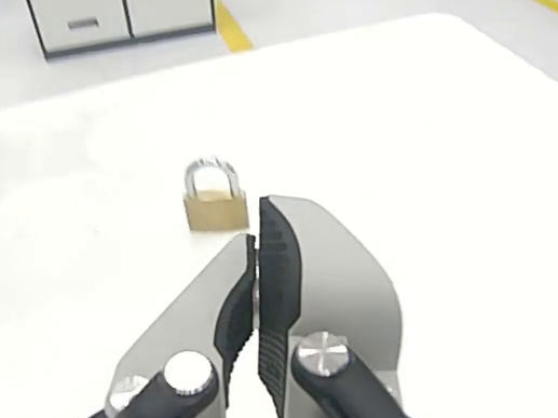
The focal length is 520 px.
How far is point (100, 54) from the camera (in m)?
2.181
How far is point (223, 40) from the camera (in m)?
2.288
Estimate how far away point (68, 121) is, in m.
0.514
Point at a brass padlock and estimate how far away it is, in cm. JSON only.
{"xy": [212, 209], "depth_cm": 36.6}
